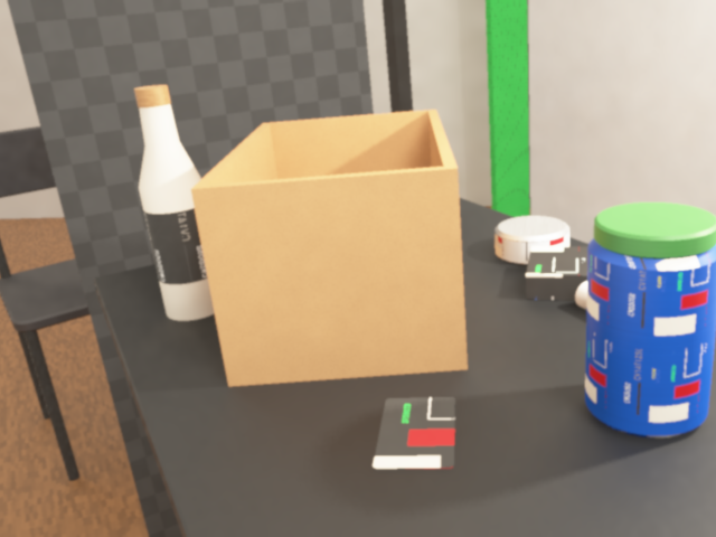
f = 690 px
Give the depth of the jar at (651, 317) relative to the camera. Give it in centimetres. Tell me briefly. The distance from the camera to the jar at (651, 317) is 42.1 cm.
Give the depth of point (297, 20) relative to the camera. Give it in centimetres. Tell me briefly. The distance from the camera to point (297, 20) is 118.1 cm.
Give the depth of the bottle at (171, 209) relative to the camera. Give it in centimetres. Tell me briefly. The distance from the camera to the bottle at (171, 209) is 68.3 cm.
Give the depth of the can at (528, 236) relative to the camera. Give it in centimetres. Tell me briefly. The distance from the camera to the can at (528, 236) is 75.6 cm.
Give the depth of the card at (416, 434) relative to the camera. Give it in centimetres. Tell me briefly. The distance from the camera to the card at (416, 434) is 49.1 cm.
